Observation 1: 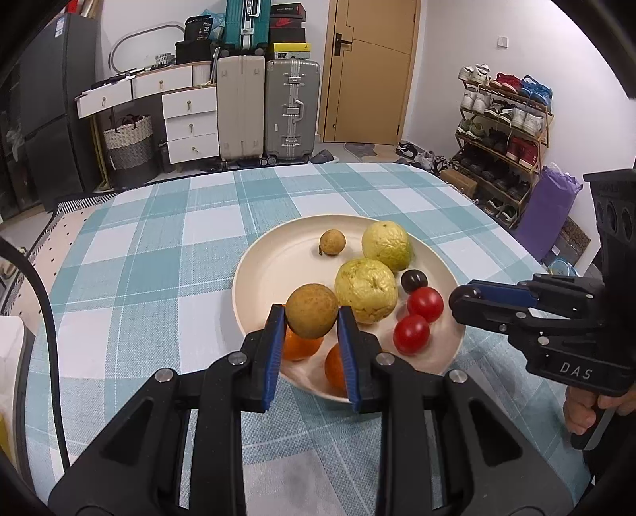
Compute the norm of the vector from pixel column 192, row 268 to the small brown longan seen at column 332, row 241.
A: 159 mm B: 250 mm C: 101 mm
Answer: A
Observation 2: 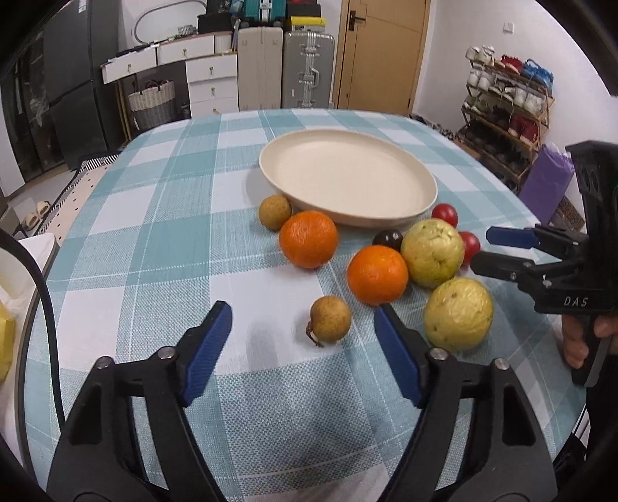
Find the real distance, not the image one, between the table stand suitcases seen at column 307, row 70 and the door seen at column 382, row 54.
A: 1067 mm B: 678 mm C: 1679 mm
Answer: A
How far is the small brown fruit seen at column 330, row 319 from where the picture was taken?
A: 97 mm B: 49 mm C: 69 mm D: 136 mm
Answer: D
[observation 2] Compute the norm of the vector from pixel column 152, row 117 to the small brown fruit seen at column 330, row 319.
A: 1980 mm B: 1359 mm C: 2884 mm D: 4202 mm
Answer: A
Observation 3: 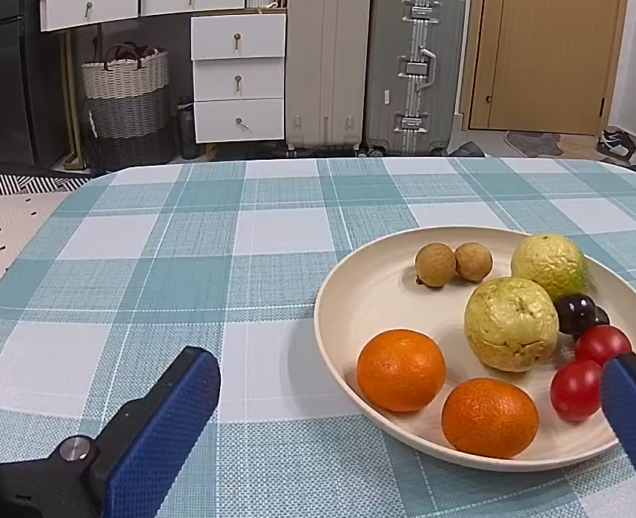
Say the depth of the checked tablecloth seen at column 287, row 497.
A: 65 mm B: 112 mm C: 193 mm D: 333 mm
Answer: C
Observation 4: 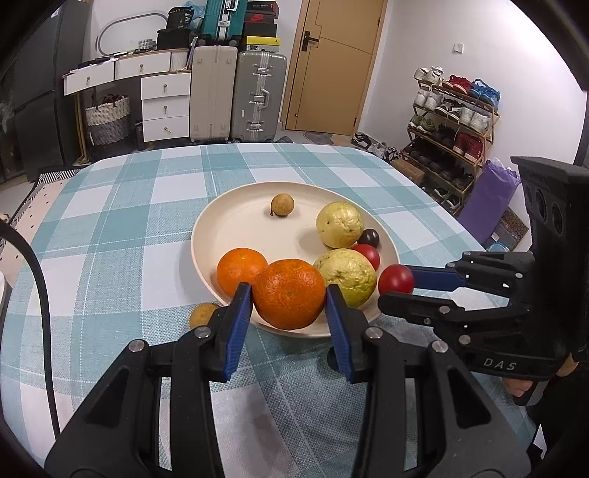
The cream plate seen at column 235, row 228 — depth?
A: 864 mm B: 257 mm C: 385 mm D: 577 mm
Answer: B
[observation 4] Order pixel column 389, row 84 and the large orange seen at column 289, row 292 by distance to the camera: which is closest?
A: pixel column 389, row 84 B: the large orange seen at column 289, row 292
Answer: B
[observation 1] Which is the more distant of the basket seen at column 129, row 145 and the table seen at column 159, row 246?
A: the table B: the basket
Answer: B
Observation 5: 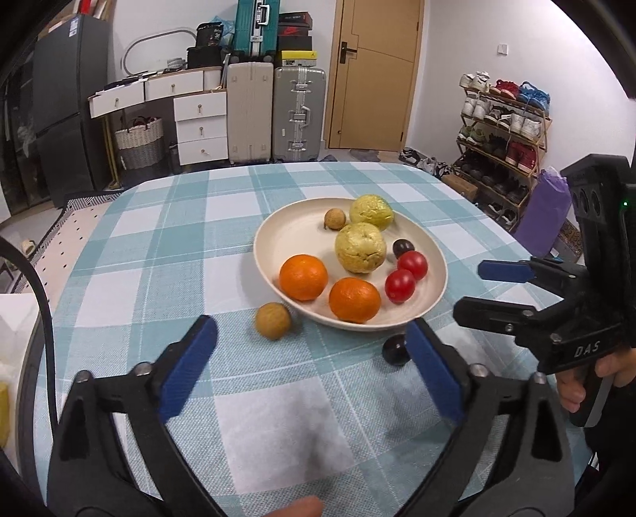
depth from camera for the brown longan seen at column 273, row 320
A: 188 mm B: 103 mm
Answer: A
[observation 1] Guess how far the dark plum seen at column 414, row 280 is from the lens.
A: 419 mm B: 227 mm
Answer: B
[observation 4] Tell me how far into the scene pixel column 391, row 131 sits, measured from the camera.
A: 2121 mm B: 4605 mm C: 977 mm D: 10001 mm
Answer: A
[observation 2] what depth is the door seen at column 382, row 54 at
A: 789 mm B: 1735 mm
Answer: B
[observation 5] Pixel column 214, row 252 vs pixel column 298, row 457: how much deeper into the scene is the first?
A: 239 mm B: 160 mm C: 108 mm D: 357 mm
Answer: B
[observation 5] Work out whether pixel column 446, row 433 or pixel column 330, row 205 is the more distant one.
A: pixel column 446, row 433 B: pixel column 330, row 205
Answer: B
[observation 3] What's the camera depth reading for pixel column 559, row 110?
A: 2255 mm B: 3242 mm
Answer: A
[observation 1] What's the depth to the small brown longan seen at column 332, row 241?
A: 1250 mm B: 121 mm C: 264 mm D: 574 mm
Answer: C
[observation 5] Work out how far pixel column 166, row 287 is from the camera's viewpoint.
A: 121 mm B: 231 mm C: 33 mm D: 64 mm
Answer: B
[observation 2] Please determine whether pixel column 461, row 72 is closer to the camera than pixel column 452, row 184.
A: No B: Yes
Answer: A
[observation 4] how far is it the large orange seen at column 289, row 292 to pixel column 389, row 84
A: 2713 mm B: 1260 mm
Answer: A
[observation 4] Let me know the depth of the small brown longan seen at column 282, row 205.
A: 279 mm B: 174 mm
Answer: A
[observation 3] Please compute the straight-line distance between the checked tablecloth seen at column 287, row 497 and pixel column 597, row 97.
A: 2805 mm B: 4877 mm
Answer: A
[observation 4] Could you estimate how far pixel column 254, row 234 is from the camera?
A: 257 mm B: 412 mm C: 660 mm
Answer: A
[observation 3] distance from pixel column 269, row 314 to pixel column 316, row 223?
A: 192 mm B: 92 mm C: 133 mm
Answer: C
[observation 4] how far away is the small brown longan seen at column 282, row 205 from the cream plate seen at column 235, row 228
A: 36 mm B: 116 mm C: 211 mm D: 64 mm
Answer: D
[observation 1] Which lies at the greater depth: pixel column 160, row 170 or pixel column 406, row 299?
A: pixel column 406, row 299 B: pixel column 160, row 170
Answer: B
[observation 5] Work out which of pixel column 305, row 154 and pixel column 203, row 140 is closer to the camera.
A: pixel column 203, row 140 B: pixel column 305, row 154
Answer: A
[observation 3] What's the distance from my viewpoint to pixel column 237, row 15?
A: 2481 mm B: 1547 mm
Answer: B
